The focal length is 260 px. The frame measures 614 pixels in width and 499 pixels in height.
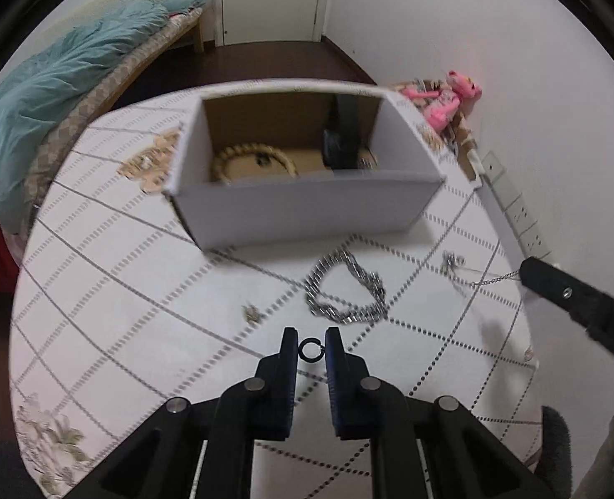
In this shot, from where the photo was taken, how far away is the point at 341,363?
9.1 cm

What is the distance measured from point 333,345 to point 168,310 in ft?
0.423

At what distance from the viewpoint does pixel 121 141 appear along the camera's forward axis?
25.7 cm

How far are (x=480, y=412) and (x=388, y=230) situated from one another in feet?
0.593

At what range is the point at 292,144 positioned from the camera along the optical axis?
25.1cm

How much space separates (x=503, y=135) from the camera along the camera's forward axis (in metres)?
0.524

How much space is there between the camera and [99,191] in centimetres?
21.3

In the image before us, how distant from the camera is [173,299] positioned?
169 mm

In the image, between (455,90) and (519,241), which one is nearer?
(519,241)

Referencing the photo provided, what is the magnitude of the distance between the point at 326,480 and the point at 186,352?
131 mm

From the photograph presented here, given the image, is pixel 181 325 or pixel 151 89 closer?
pixel 181 325

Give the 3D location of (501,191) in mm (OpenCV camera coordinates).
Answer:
(574, -185, 584)

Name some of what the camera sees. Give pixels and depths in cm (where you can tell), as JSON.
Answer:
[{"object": "open white box", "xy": [303, 212], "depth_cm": 16.9}, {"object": "small black ring", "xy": [310, 349]}, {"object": "beaded bracelet", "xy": [253, 158]}, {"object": "table", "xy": [120, 302], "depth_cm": 16.2}, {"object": "small clasp", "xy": [251, 314], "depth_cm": 17.1}, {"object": "chunky chain", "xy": [347, 293]}]

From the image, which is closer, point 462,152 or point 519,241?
point 519,241

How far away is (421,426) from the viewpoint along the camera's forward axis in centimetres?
6.0

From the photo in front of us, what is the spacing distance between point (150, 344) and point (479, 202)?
0.362m

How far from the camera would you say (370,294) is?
0.186 meters

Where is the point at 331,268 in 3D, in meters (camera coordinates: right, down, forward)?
(0.019, 0.014, 0.194)
